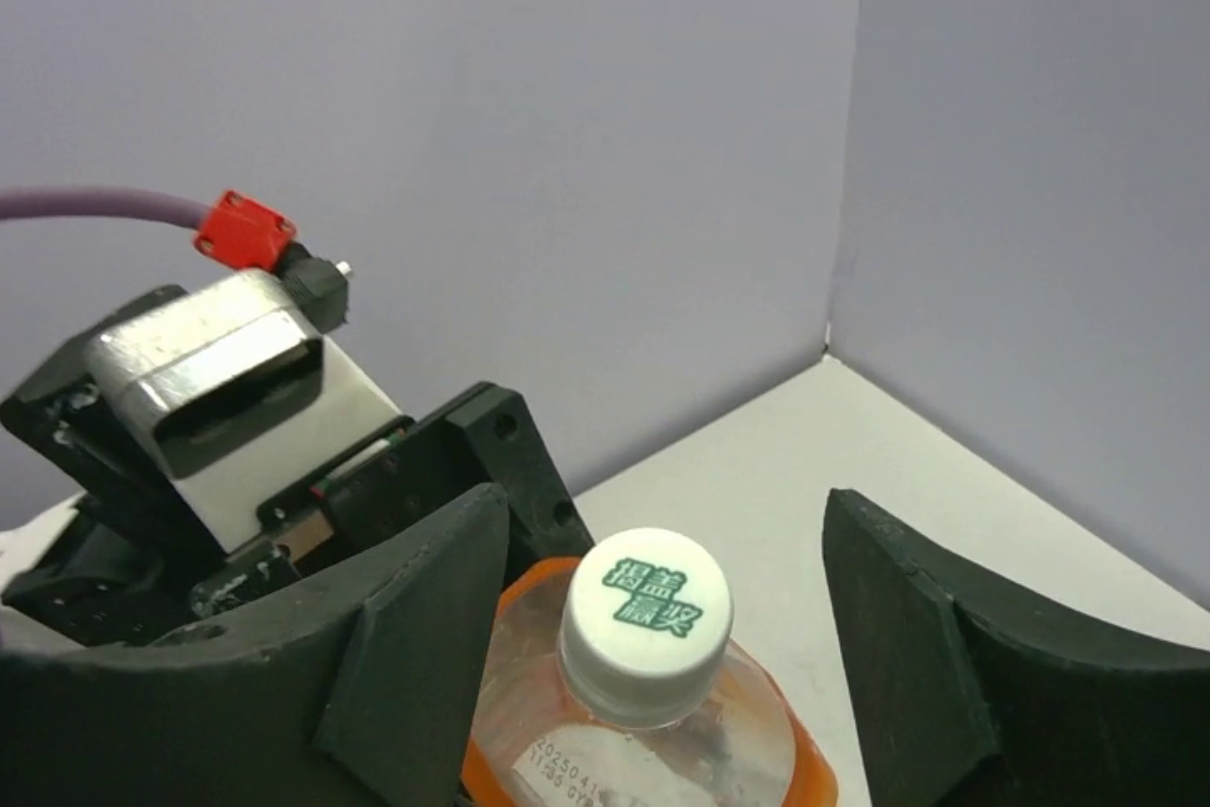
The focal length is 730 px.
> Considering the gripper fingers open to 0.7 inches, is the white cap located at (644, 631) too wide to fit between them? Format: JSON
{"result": true}
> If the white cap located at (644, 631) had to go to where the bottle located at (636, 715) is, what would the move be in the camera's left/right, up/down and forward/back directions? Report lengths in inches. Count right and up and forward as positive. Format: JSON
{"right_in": -0.1, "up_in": -0.6, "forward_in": 0.1}
